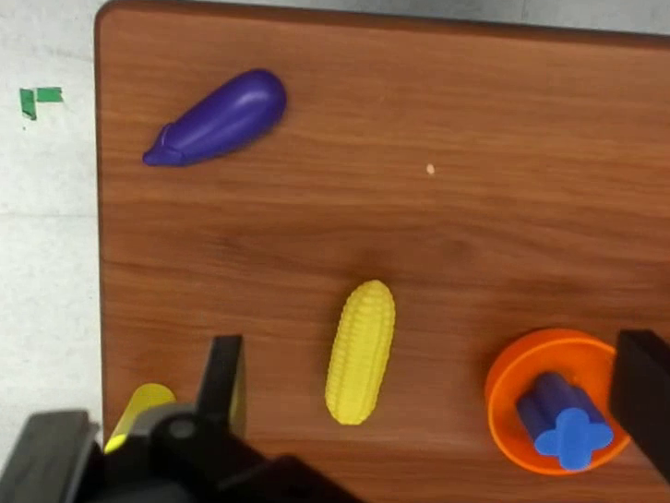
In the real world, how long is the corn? 0.089 m
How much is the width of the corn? 0.034 m
